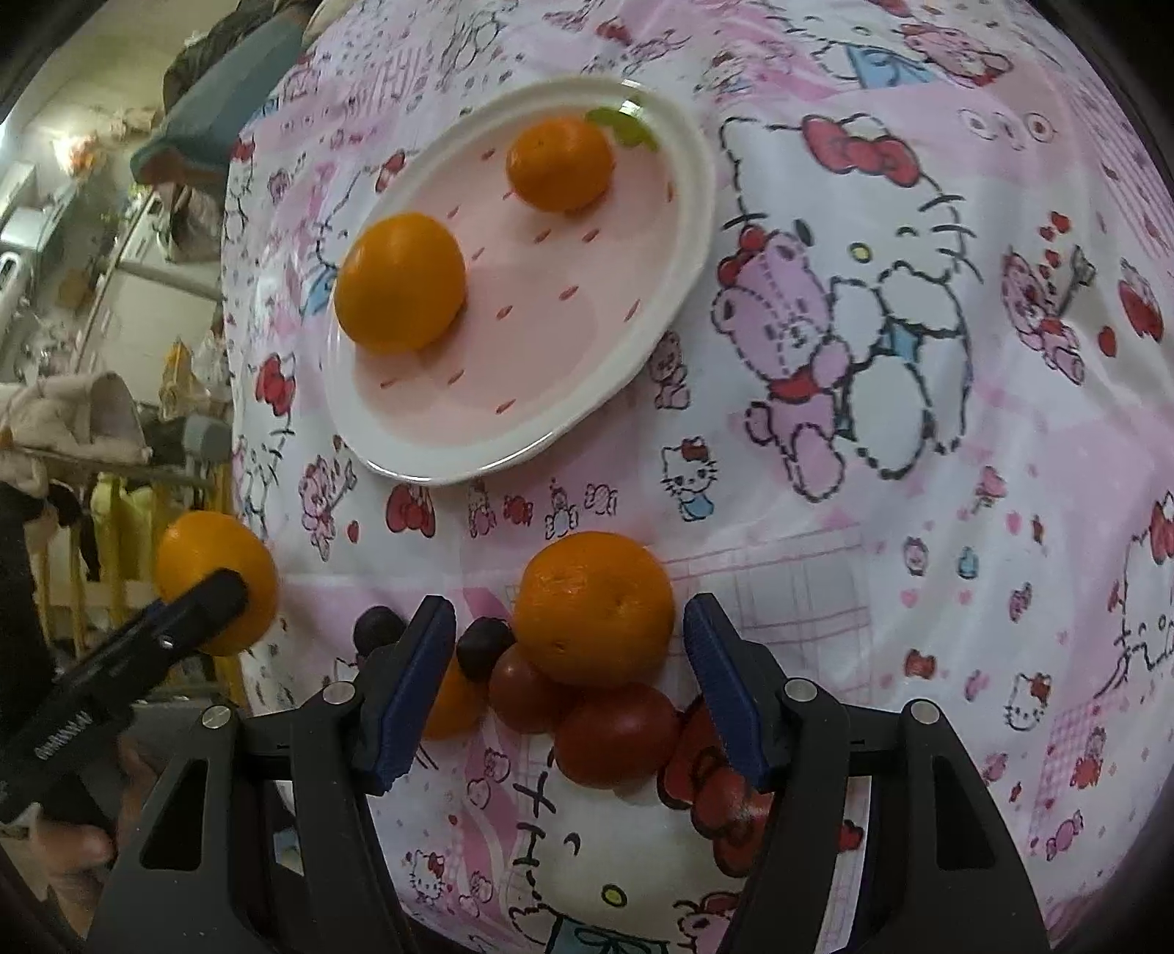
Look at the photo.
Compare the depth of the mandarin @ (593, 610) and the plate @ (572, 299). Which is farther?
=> Farther: the plate
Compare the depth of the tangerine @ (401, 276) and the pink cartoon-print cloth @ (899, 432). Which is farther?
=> Farther: the tangerine
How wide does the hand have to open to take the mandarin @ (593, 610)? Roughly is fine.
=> 4 centimeters wide.
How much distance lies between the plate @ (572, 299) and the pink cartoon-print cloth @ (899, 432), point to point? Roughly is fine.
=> ~12 centimeters
